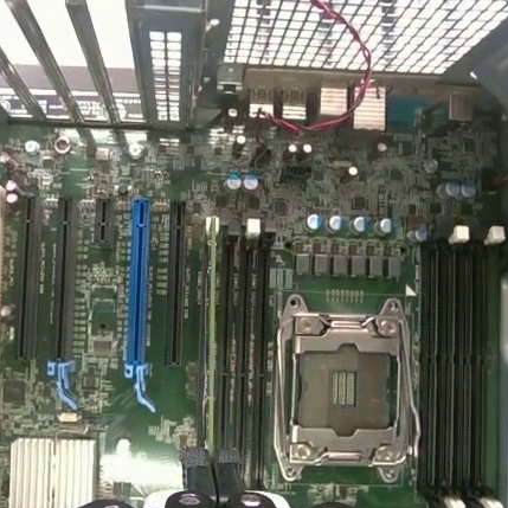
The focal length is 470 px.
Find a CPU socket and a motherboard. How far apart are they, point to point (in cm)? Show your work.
CPU socket: at (345, 407), depth ≈ 25.8 cm
Motherboard: at (153, 295), depth ≈ 26.2 cm
Difference in the image plane ≈ 12.4 cm
Depth difference = 26.2 - 25.8 = 0.4 cm
Total distance = √(difference in the image plane² + depth difference²) = √(12.4² + 0.4²) = 12.4 cm
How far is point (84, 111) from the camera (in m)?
0.248
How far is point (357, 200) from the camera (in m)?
0.266
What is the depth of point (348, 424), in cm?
25.8
